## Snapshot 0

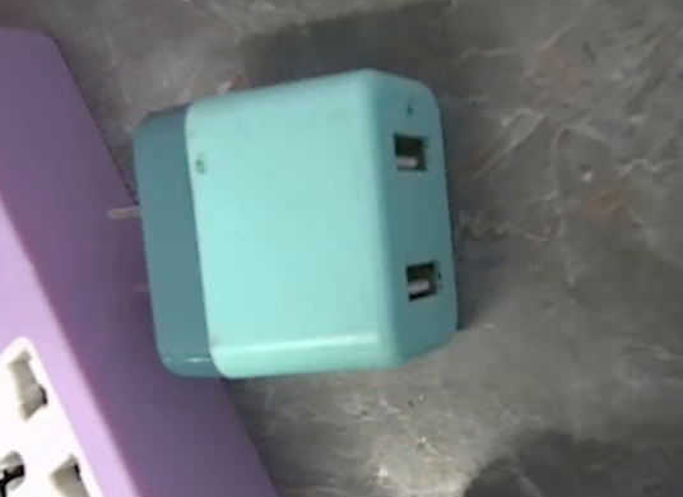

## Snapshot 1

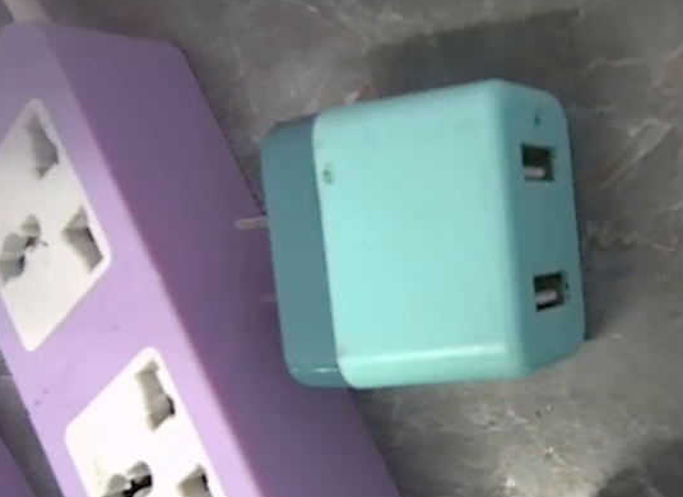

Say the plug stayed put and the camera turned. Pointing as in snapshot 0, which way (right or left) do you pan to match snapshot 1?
Left

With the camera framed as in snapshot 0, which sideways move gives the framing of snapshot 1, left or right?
Left

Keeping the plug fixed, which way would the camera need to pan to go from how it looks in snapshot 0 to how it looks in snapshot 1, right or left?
Left

